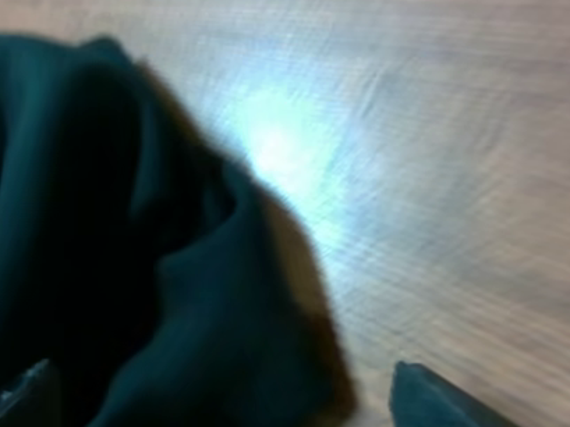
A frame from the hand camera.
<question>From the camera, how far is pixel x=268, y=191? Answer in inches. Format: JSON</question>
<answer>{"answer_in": 5.9}</answer>
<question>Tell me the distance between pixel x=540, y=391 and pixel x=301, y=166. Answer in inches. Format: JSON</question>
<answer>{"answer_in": 3.4}</answer>
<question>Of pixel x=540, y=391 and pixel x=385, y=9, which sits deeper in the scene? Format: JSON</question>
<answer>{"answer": "pixel x=385, y=9"}</answer>
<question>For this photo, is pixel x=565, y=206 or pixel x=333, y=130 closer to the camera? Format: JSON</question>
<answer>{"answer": "pixel x=565, y=206"}</answer>
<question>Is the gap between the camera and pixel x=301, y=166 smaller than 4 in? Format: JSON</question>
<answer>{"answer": false}</answer>
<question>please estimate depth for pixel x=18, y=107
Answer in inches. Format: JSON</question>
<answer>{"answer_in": 5.3}</answer>
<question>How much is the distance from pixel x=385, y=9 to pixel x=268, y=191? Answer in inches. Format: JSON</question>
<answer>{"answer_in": 2.8}</answer>
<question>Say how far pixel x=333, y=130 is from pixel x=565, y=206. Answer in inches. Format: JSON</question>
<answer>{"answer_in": 2.6}</answer>
